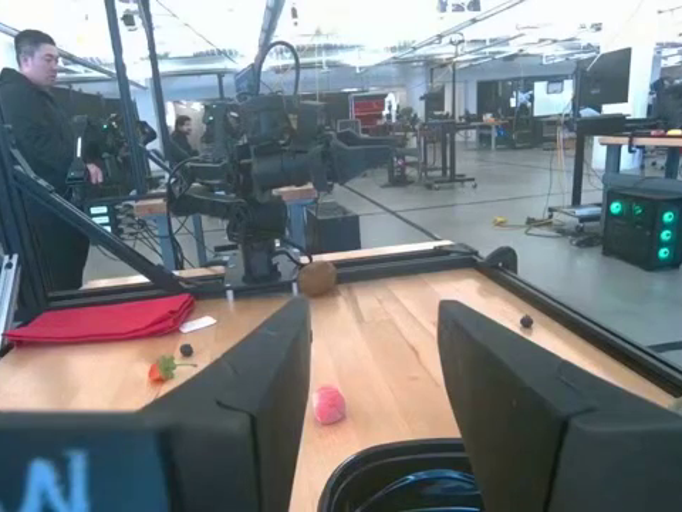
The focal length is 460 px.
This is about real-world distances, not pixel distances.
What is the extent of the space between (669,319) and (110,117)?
3.135 m

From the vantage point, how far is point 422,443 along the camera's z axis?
1.037 feet

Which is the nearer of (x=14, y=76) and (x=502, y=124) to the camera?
(x=14, y=76)

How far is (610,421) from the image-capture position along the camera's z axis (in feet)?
0.189

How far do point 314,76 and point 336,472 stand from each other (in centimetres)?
459.2

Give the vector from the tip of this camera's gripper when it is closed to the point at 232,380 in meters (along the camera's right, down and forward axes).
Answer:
(-0.023, 0.000, -0.041)

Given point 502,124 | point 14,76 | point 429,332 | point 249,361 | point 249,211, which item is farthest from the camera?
point 502,124

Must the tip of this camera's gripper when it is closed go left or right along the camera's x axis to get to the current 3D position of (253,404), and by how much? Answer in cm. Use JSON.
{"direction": "left", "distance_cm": 1.9}

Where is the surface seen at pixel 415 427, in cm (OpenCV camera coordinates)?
(6.5, 15.0, 40.8)

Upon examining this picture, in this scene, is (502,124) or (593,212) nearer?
(593,212)

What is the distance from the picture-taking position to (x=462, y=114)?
4.800m

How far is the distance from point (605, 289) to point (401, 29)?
3.078 meters

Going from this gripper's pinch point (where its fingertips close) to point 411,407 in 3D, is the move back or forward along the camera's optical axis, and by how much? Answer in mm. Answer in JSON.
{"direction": "forward", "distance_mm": 327}

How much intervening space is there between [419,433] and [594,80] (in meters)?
3.996

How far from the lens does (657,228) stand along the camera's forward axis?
2.920m

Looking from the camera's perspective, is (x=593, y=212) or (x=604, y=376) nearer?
(x=604, y=376)

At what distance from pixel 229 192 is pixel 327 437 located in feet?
1.614

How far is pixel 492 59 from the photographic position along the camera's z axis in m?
4.645

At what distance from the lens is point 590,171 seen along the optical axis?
412.5cm

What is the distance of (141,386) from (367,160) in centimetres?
38.8

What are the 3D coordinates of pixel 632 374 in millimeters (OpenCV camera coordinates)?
(287, 117, 463)

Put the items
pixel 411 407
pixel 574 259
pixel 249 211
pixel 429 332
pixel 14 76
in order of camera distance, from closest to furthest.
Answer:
pixel 411 407
pixel 429 332
pixel 249 211
pixel 14 76
pixel 574 259

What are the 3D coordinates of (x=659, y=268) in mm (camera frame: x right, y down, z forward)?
(2026, 76, 2994)

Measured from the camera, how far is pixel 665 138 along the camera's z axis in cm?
287.4

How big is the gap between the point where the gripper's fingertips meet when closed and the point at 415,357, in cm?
43.7

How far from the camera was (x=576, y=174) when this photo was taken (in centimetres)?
397.8

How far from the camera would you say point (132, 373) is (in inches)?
21.04
